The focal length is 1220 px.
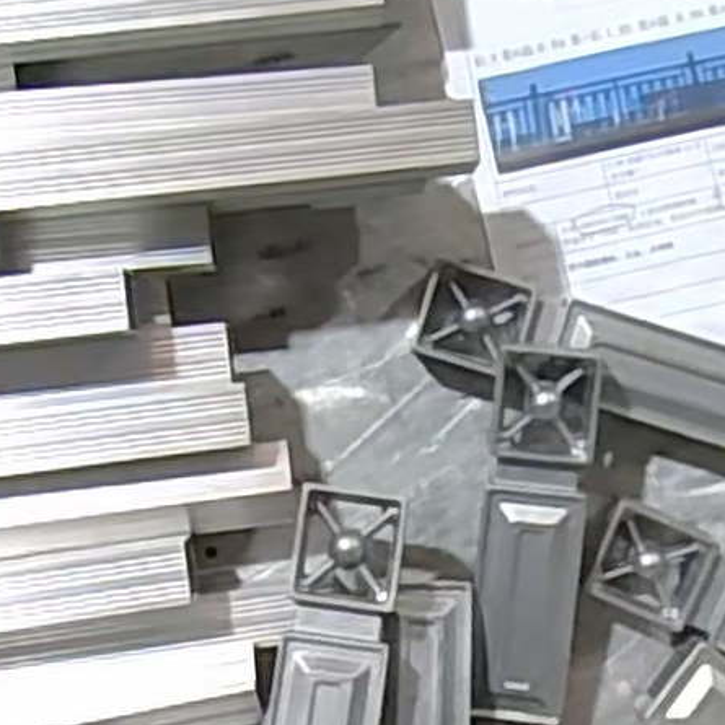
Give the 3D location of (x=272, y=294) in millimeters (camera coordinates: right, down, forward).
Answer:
(-39, -30, 532)

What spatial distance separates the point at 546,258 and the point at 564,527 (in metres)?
0.119

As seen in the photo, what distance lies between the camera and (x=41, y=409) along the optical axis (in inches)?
19.24

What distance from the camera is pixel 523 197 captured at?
53.2cm

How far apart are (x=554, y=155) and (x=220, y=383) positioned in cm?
17.8

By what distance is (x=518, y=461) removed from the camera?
19.53 inches

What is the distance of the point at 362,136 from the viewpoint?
0.485 metres

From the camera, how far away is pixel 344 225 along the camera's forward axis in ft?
1.759

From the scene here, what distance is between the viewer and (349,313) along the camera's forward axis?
53.2 centimetres

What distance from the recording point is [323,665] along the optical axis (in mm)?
462

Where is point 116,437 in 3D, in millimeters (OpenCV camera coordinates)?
(-98, 30, 492)

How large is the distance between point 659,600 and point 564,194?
179 millimetres

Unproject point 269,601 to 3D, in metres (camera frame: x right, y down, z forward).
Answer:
(-0.038, 0.099, 0.507)

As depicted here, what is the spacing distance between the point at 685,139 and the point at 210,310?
0.723ft

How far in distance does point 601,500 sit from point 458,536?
0.210 ft

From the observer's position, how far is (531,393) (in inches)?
19.63

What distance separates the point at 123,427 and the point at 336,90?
0.159m

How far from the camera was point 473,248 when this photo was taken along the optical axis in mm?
532
